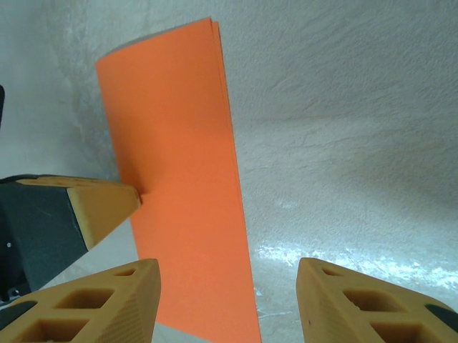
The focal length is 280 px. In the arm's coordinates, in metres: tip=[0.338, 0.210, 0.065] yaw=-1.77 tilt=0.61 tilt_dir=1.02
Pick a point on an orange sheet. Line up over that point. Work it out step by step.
Orange sheet: pixel (162, 83)
Going straight down, the gripper lands at: (290, 215)
Error right in the image ≈ -0.078 m
Error up in the image ≈ 0.062 m
Image right, in the arm's axes = (cos(yaw), sin(yaw)) = (cos(-1.77), sin(-1.77)) = (-0.198, -0.980)
Image up, in the arm's axes = (-sin(yaw), cos(yaw)) = (0.980, -0.198)
Move = error right × image right + error up × image up = -0.078 × (-0.198, -0.980) + 0.062 × (0.980, -0.198) = (0.076, 0.064) m
New position = tip + move = (0.338, 0.210) + (0.076, 0.064) = (0.414, 0.274) m
Distance to move = √(0.076² + 0.064²) = 0.099 m
Lined up to begin with (within 0.02 m)? 0.099 ≥ 0.02, so no
